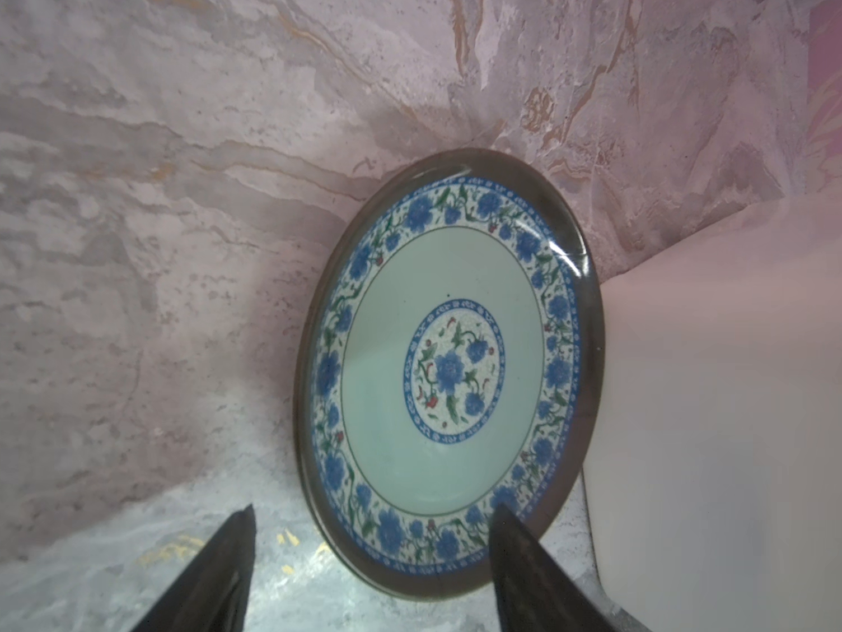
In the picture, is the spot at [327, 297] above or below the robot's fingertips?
Above.
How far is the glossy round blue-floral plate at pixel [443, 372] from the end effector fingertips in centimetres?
7.0 cm.
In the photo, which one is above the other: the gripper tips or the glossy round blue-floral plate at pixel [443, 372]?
The glossy round blue-floral plate at pixel [443, 372].
